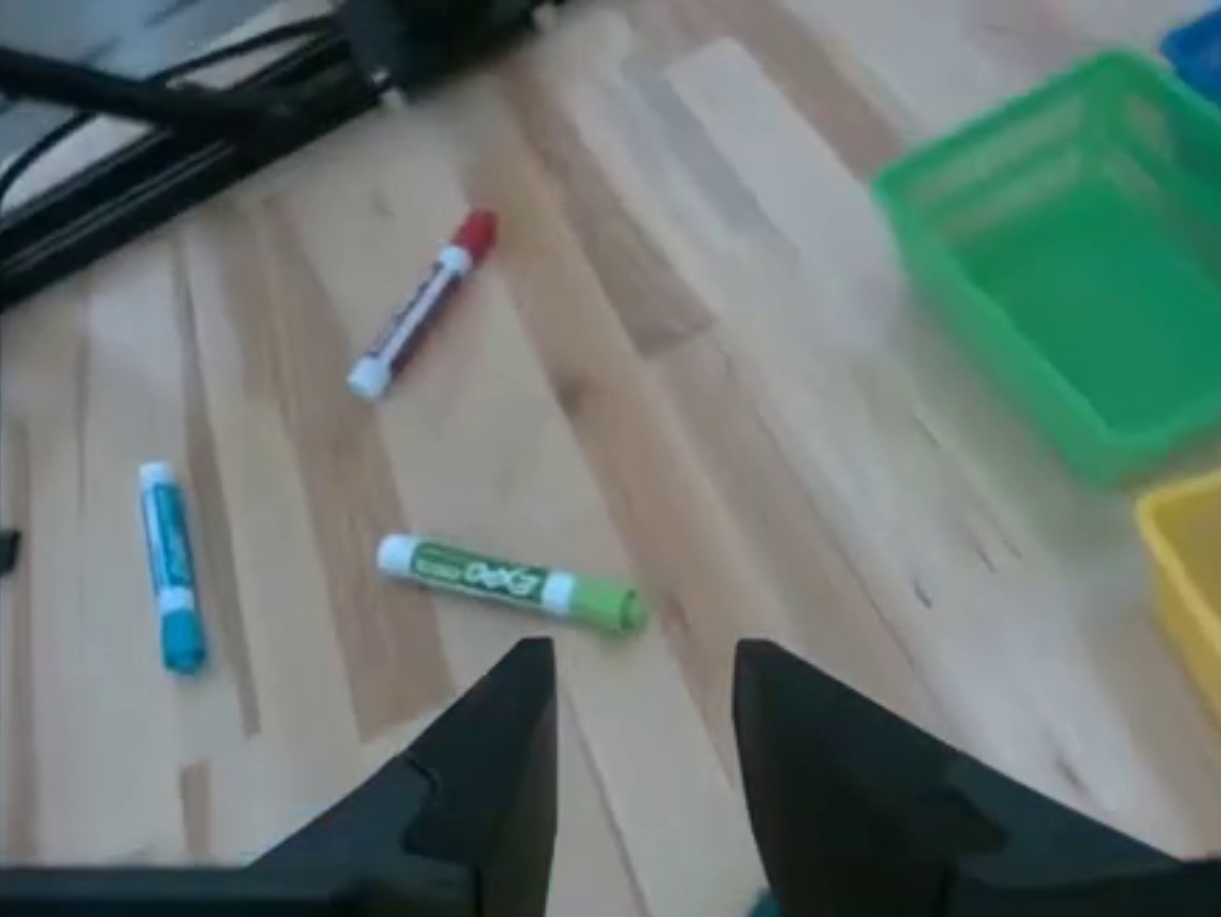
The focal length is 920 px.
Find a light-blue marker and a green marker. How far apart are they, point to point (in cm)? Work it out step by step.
Light-blue marker: pixel (164, 504), depth ≈ 46.1 cm
Green marker: pixel (600, 603), depth ≈ 36.0 cm
Offset in the image plane ≈ 21.9 cm
Depth offset = 46.1 - 36.0 = 10.1 cm
Distance = √(offset in the image plane² + depth offset²) = √(21.9² + 10.1²) = 24.1 cm
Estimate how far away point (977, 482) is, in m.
0.35
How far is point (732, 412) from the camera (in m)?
0.40
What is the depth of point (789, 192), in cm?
44.6
